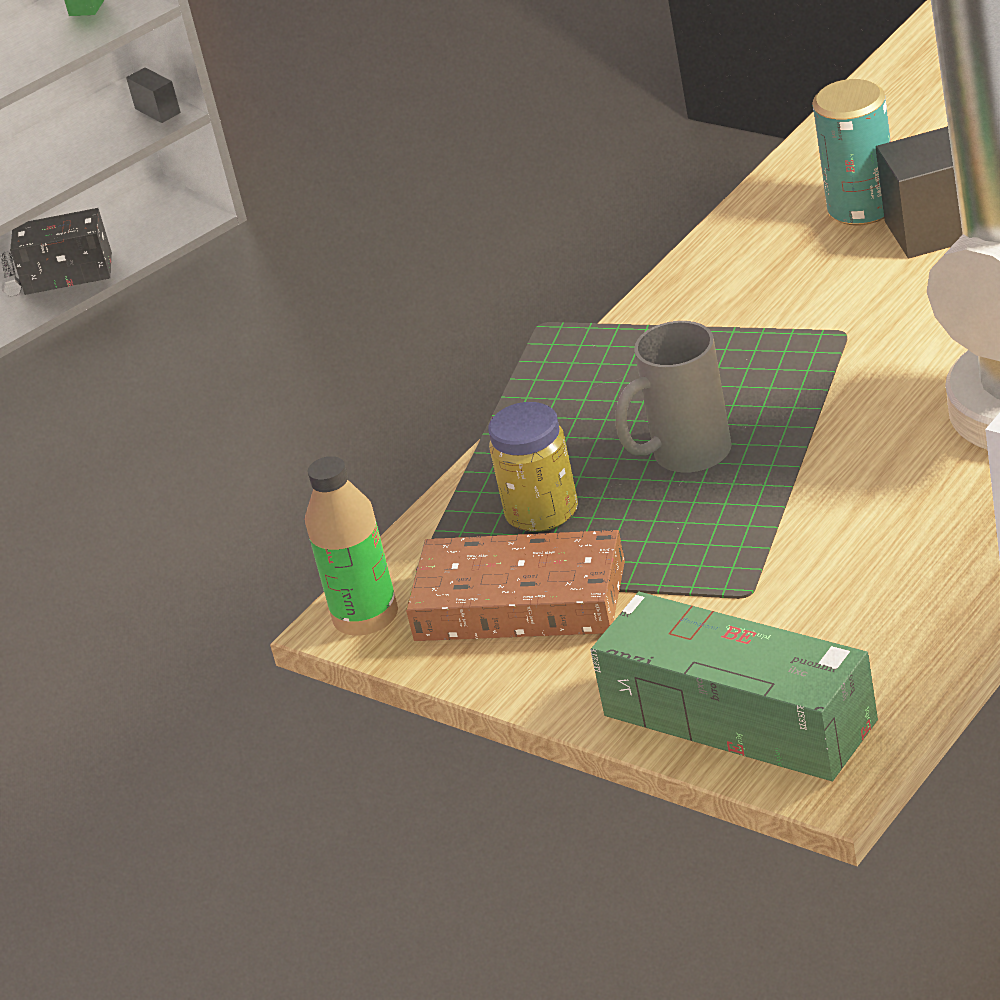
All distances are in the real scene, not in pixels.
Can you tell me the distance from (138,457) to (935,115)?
135.7 cm

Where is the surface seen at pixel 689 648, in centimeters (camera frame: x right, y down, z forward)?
(14.3, 11.2, 237.7)

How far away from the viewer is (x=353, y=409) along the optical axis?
4.028 metres

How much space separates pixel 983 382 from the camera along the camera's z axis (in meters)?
2.622

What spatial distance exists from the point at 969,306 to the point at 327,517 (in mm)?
544

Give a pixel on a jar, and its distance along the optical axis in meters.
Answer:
(532, 467), 2.587 meters

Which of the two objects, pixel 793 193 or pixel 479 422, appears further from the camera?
pixel 479 422

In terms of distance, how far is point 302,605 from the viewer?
3.725 meters

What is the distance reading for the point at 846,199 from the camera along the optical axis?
290.2 cm

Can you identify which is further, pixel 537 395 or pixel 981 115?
pixel 537 395

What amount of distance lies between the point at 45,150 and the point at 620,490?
6.176 ft

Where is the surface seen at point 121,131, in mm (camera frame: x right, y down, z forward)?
(-520, -506, 4336)

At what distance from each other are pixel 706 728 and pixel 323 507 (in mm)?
363

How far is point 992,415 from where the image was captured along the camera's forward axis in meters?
2.596

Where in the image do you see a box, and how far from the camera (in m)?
(736, 685), 2.334 m

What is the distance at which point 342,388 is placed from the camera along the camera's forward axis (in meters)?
4.070

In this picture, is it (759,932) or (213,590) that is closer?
(759,932)

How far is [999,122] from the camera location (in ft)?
8.015

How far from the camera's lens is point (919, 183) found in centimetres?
281.8
